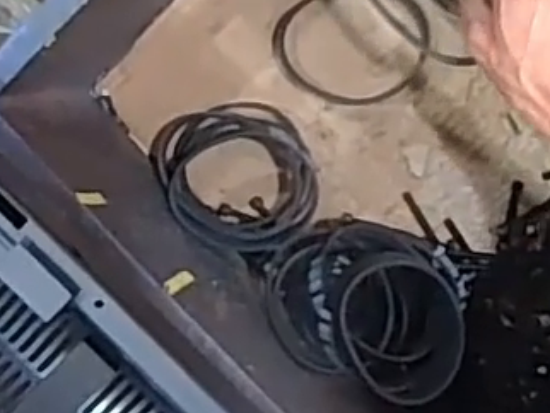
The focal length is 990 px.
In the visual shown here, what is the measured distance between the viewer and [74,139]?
63.2 centimetres

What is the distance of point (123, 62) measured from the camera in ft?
2.350

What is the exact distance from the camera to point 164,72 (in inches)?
28.25

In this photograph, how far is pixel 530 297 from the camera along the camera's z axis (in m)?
0.705

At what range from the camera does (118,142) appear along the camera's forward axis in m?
0.683

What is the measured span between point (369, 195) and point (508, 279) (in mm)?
114

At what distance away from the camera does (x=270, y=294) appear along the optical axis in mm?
703

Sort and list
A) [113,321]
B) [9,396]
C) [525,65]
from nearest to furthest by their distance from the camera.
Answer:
[113,321]
[9,396]
[525,65]

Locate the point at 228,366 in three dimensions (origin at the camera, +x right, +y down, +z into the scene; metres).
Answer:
(-0.027, 0.093, 0.572)

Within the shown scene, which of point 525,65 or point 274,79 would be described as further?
point 274,79

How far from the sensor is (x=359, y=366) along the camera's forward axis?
618 millimetres

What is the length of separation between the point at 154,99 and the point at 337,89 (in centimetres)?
13.4

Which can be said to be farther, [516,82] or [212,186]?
[212,186]

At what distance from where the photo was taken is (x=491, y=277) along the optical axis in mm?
707

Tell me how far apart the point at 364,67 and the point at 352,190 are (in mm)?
88

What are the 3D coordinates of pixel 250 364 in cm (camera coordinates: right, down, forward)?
(-1.5, 9.6, 59.6)

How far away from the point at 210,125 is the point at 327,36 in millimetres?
104

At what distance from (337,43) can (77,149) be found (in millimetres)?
199

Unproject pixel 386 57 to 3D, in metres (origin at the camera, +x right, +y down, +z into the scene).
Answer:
(0.077, -0.103, 0.685)

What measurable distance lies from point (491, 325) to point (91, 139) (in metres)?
0.310

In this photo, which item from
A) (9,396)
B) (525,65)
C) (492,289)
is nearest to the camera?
(9,396)

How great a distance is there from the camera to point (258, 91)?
2.313ft

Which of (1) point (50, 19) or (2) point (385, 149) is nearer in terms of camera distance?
(1) point (50, 19)
